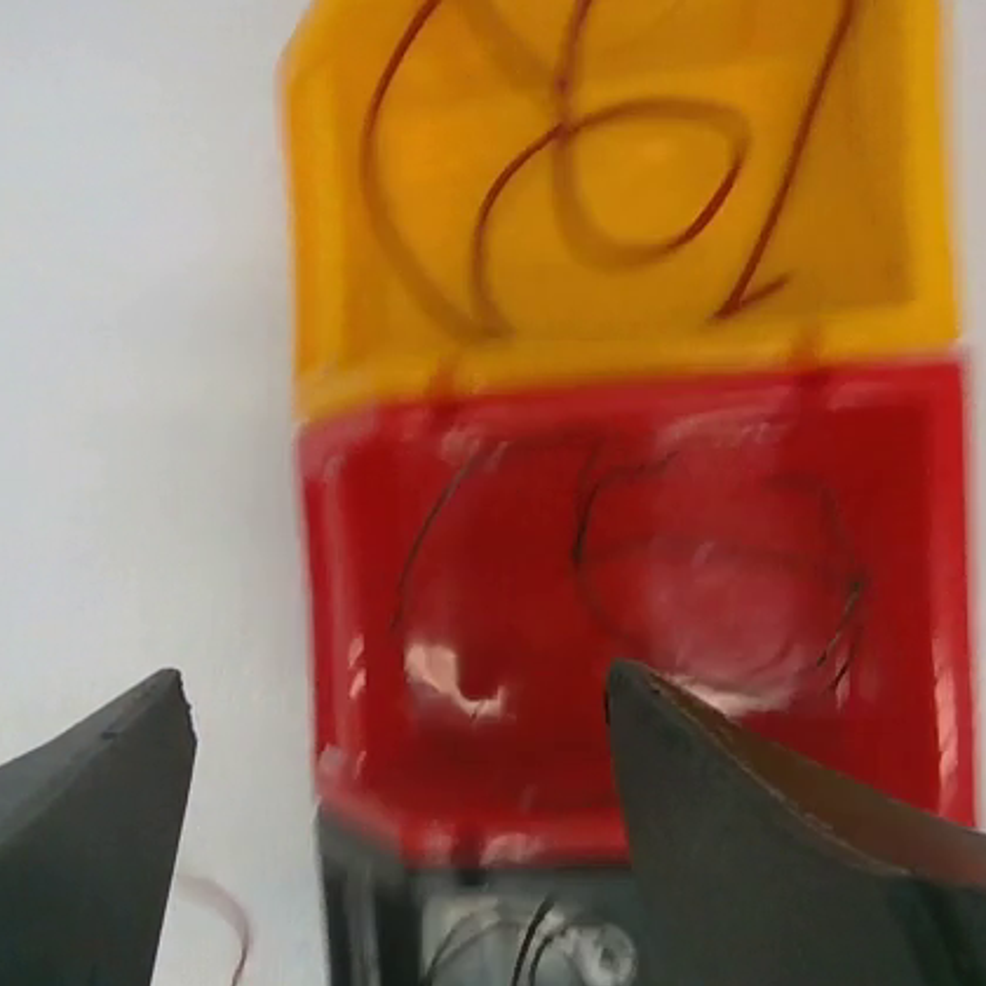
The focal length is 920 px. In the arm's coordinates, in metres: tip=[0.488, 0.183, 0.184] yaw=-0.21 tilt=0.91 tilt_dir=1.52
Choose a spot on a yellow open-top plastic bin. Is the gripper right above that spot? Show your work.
Yellow open-top plastic bin: at (548, 188)
Where the gripper would land: (500, 632)
Offset right in the picture: about 0.017 m
Offset up in the picture: about 0.148 m
Picture right, in the arm's axes = (cos(yaw), sin(yaw)) = (cos(-0.21), sin(-0.21)) = (0.978, -0.208)
Picture up, in the arm's axes = (-sin(yaw), cos(yaw)) = (0.208, 0.978)
Move = offset right * picture right + offset up * picture up = 0.017 * (0.978, -0.208) + 0.148 * (0.208, 0.978) = (0.047, 0.141) m
New position = tip + move = (0.488, 0.183) + (0.047, 0.141) = (0.535, 0.324) m
Length of the move = sqrt(0.047^2 + 0.141^2) = 0.149 m
Lined up (within 0.02 m)? 0.149 >= 0.02, so no
